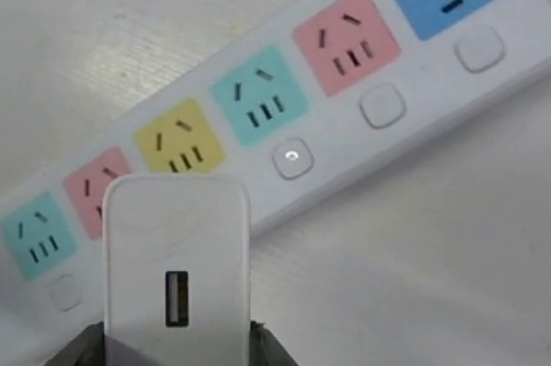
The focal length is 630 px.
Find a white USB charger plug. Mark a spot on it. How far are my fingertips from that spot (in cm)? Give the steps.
Where the fingertips would meet: at (178, 341), depth: about 14.9 cm
White USB charger plug: at (175, 296), depth: about 13.6 cm
Ahead = object depth - fingertip depth = 13.6 - 14.9 = -1.3 cm
Right of the fingertips: about 0.0 cm
Down from the fingertips: about -1.1 cm
Distance = sqrt(ahead^2 + right^2 + down^2) = sqrt((-1.3)^2 + 0.0^2 + (-1.1)^2) = 1.7 cm
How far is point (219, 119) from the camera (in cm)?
27.9
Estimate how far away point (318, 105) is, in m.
0.266
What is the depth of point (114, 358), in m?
0.137
